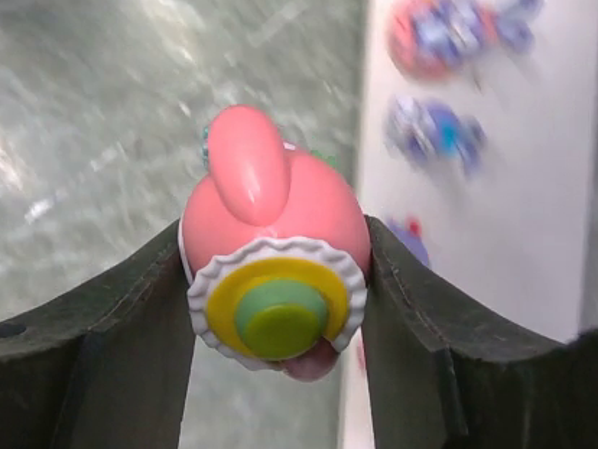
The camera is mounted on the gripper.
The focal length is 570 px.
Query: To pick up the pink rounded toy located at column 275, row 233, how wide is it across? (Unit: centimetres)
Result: ~4.1 cm.
